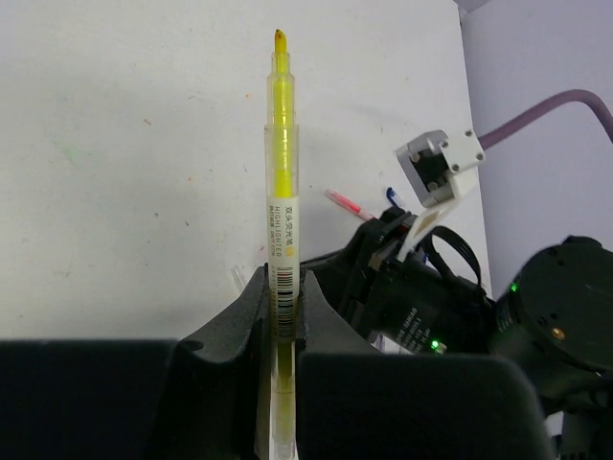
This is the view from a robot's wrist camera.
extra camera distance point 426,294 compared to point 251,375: 14.4cm
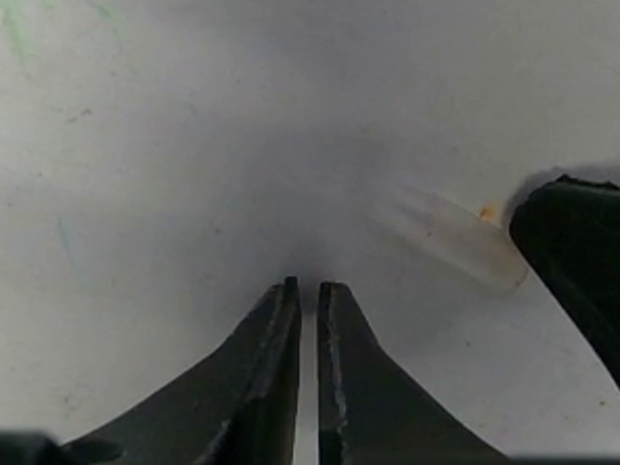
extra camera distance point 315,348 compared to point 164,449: 8.4cm
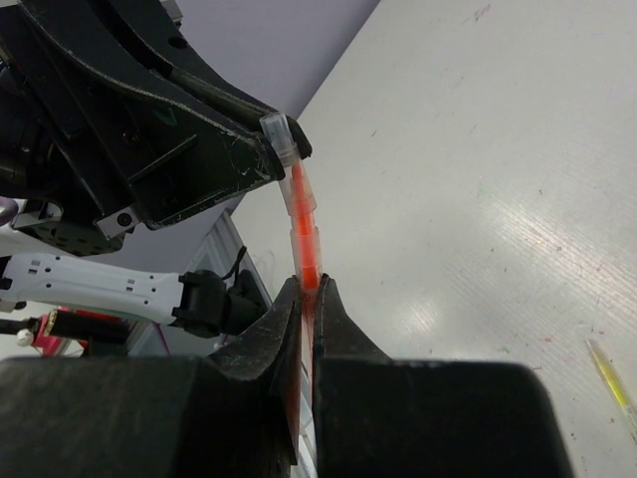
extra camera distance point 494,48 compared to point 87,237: 22.2cm
